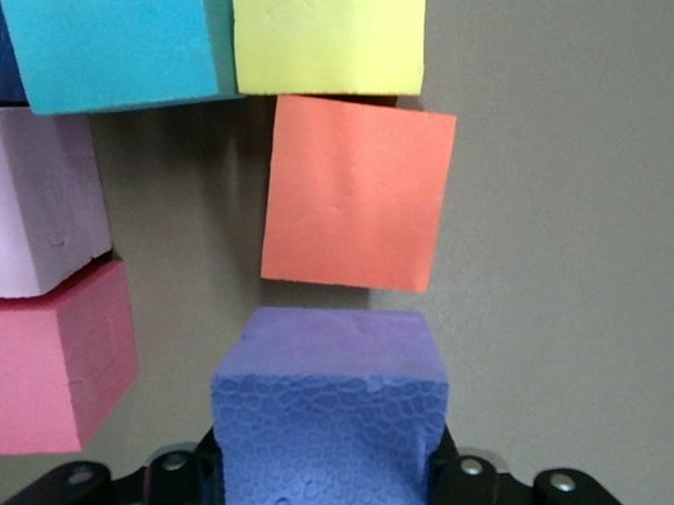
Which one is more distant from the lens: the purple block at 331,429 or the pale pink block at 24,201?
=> I think the pale pink block.
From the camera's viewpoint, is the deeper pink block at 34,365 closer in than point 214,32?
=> Nope.
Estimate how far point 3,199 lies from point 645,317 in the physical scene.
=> Somewhere around 28cm.
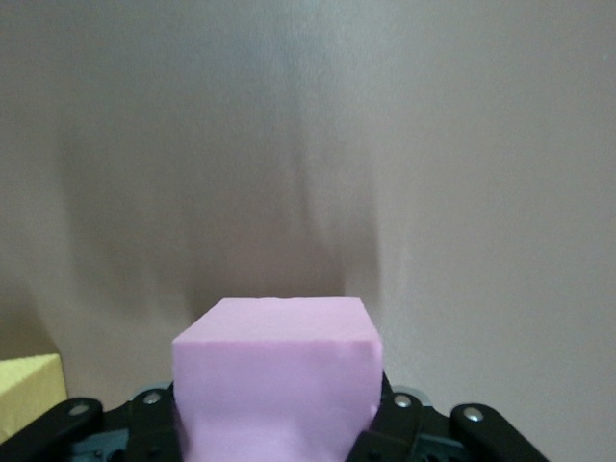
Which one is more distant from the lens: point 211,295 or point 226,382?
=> I think point 211,295.
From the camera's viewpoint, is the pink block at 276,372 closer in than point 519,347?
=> Yep.
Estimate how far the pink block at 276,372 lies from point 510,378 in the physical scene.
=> Somewhere around 15cm.
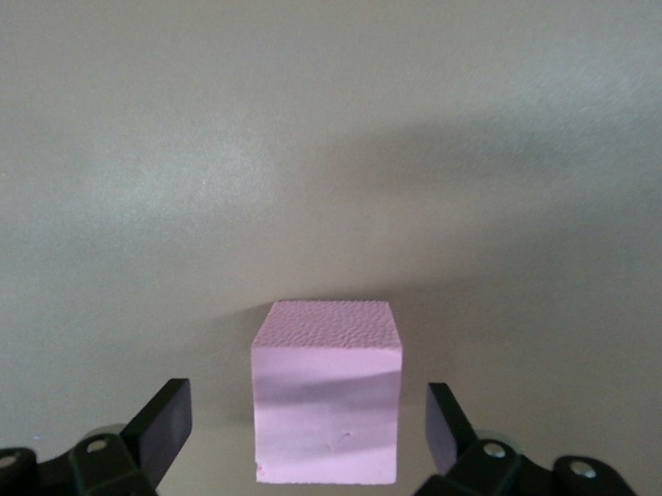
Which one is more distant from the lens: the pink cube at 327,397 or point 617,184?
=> I think point 617,184.
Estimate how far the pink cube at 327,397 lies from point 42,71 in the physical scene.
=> Somewhere around 21cm.
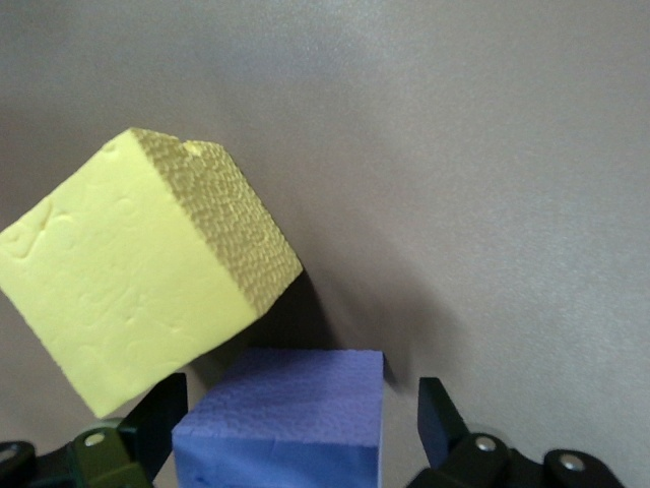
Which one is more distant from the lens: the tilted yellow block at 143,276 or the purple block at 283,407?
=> I think the purple block.
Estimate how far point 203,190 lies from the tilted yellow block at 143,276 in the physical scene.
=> Somewhere around 3cm.
